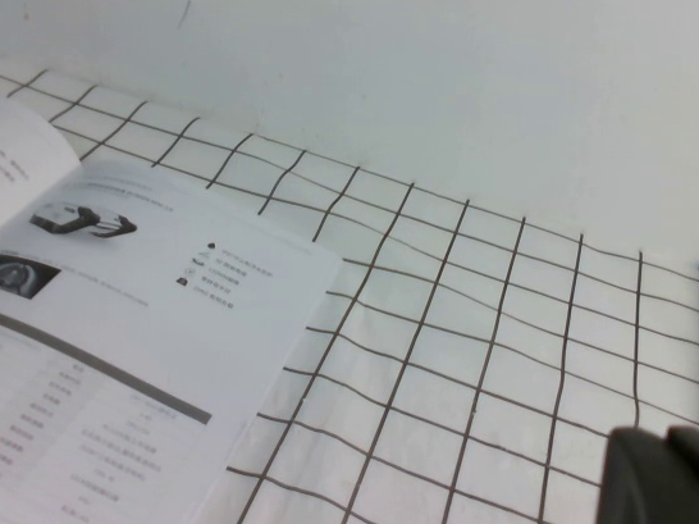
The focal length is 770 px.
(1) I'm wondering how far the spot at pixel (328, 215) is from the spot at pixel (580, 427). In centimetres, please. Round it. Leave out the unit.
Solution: 24
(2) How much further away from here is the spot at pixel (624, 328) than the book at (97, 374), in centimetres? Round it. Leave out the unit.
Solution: 13
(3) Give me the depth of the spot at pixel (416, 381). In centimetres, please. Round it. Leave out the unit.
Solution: 48
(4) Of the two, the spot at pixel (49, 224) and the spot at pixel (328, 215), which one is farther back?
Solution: spot at pixel (328, 215)
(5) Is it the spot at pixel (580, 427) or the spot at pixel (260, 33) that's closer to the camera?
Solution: spot at pixel (580, 427)
